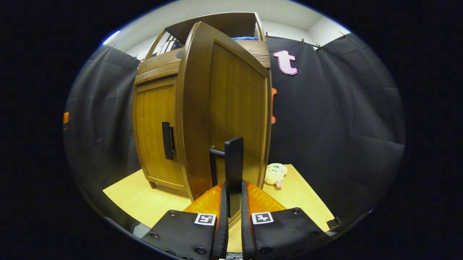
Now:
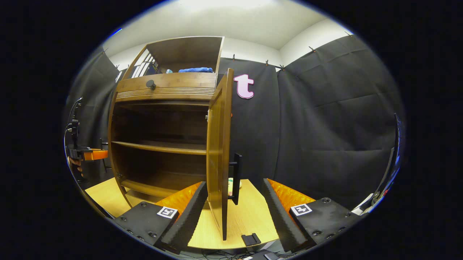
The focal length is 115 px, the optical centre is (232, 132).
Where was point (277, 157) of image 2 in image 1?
[324, 142]
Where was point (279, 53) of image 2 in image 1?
[309, 35]
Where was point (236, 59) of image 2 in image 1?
[269, 36]
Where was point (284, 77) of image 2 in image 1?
[324, 57]
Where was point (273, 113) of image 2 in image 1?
[320, 92]
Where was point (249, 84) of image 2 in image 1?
[290, 60]
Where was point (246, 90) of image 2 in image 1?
[288, 66]
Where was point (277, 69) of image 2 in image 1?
[314, 48]
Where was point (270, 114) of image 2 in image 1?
[317, 93]
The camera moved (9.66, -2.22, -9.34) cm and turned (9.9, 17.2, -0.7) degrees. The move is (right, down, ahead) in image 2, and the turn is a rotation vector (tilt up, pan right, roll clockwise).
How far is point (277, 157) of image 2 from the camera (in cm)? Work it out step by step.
Same point in image 1: (324, 142)
Lens distortion: too large to triangulate
Depth ≈ 104.9 cm
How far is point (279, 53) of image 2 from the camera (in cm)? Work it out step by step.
Same point in image 1: (309, 35)
Lens distortion: too large to triangulate
Depth ≈ 172.3 cm
